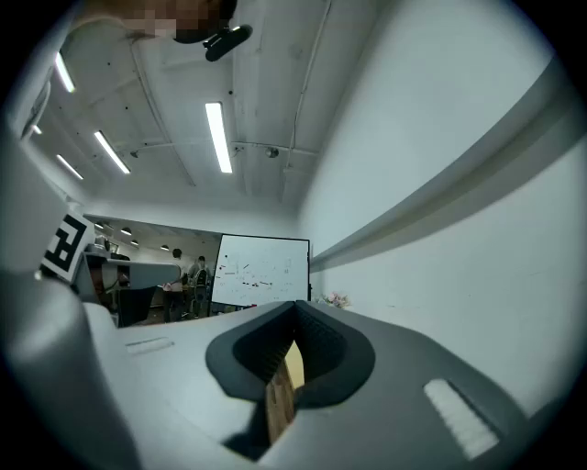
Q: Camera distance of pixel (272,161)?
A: Roughly 234 cm
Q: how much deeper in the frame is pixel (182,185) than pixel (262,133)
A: Roughly 116 cm
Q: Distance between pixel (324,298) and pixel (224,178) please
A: Roughly 329 cm
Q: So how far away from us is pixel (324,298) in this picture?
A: Roughly 84 cm
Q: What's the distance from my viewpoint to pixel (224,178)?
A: Roughly 293 cm
